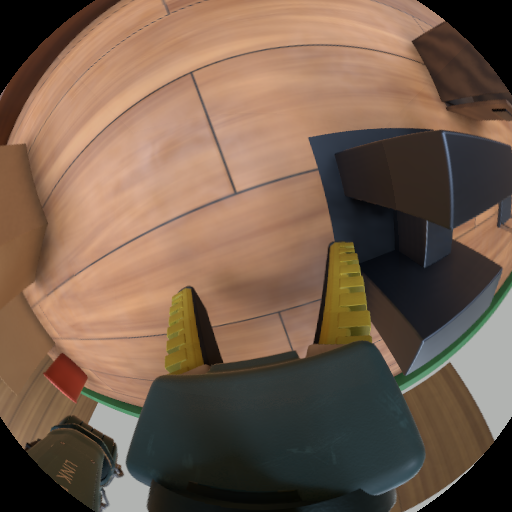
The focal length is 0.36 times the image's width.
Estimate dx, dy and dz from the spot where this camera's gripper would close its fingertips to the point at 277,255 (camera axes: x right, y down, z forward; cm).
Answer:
(1.5, -2.0, 2.6)

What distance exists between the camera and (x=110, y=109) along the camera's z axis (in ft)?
0.333

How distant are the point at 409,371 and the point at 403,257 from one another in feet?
0.362

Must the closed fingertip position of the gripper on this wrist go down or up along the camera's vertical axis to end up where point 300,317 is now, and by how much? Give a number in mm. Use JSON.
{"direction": "down", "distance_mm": 51}

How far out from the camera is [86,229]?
15.3cm

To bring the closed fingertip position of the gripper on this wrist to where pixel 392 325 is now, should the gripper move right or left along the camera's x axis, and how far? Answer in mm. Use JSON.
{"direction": "right", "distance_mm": 102}

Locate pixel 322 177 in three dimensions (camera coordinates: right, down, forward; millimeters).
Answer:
(56, -66, 137)

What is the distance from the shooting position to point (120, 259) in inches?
6.63

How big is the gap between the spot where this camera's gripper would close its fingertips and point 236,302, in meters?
0.061

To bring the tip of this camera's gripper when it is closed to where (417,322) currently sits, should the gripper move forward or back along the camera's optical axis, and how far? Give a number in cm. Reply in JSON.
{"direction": "back", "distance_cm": 5.8}

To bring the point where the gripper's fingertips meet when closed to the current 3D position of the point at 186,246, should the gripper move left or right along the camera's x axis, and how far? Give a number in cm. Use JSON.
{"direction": "left", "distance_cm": 7.0}

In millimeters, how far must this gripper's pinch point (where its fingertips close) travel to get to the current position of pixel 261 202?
64

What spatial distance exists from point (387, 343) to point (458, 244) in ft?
0.467

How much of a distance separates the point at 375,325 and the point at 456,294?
8.4 centimetres

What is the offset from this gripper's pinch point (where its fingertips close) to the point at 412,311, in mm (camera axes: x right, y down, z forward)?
(105, 20, -49)

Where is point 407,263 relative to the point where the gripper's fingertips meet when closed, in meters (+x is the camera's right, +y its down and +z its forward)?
(0.141, -0.012, -0.006)

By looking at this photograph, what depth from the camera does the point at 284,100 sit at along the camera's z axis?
0.111 meters

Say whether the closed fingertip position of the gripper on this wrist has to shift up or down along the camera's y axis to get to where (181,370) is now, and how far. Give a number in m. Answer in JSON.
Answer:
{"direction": "down", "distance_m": 0.029}

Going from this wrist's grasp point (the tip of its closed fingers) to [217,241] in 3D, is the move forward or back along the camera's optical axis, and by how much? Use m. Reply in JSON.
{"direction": "forward", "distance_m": 0.021}

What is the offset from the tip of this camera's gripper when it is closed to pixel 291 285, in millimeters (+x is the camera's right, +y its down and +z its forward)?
(31, 10, 39)
